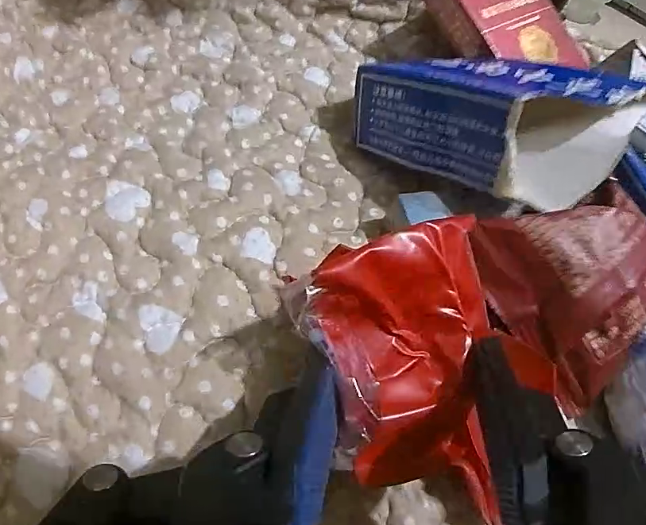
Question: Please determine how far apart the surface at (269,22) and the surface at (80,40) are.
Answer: 9.4 cm.

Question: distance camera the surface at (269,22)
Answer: 21.4 cm.

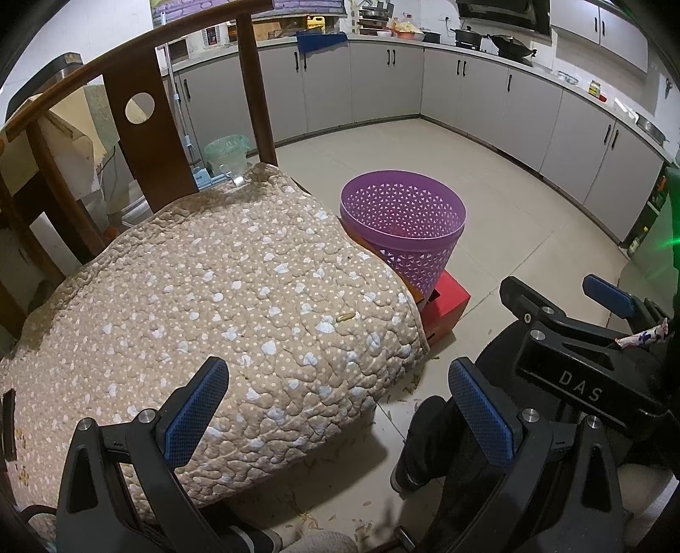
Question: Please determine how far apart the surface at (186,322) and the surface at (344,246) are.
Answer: 20.2 cm.

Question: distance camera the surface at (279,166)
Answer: 136.8 cm.

